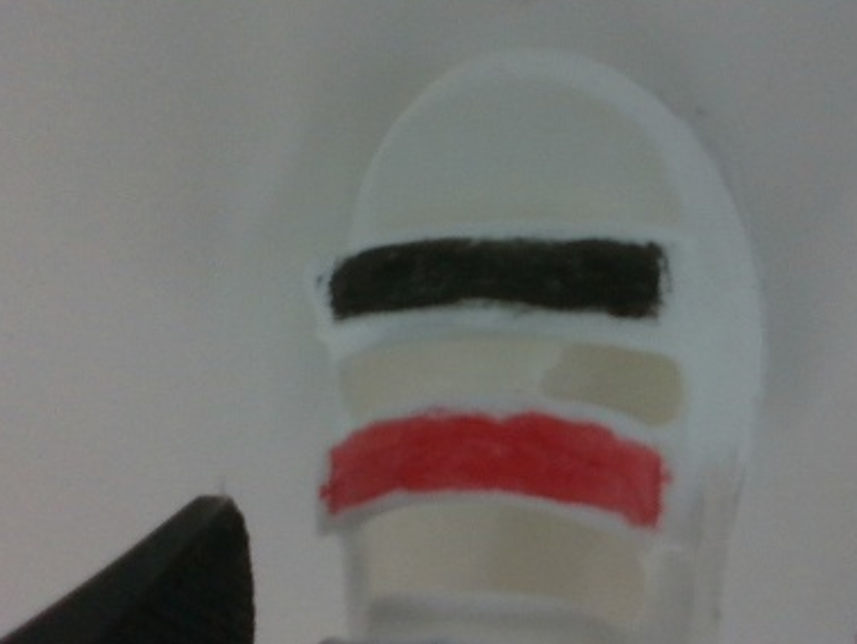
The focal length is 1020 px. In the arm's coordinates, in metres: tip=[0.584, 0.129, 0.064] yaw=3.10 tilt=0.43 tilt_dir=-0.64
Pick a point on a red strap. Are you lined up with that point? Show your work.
Red strap: at (497, 461)
Going straight down, the gripper lands at: (561, 569)
Gap right in the image ≈ -0.008 m
Gap up in the image ≈ 0.012 m
Image right, in the arm's axes = (cos(yaw), sin(yaw)) = (cos(3.10), sin(3.10)) = (-0.999, 0.042)
Image up, in the arm's axes = (-sin(yaw), cos(yaw)) = (-0.042, -0.999)
Move = gap right × image right + gap up × image up = -0.008 × (-0.999, 0.042) + 0.012 × (-0.042, -0.999) = (0.007, -0.012) m
New position = tip + move = (0.584, 0.129) + (0.007, -0.012) = (0.591, 0.117) m
Distance to move = √(0.007² + (-0.012)²) = 0.014 m
Lined up (within 0.02 m)? 0.014 < 0.02, so yes
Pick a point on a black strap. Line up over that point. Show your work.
Black strap: at (497, 275)
Going straight down, the gripper lands at: (561, 569)
Gap right in the image ≈ -0.013 m
Gap up in the image ≈ 0.033 m
Image right, in the arm's axes = (cos(yaw), sin(yaw)) = (cos(3.10), sin(3.10)) = (-0.999, 0.042)
Image up, in the arm's axes = (-sin(yaw), cos(yaw)) = (-0.042, -0.999)
Move = gap right × image right + gap up × image up = -0.013 × (-0.999, 0.042) + 0.033 × (-0.042, -0.999) = (0.012, -0.034) m
New position = tip + move = (0.584, 0.129) + (0.012, -0.034) = (0.596, 0.095) m
Distance to move = √(0.012² + (-0.034)²) = 0.036 m
Lined up already (within 0.02 m)? 0.036 ≥ 0.02, so no
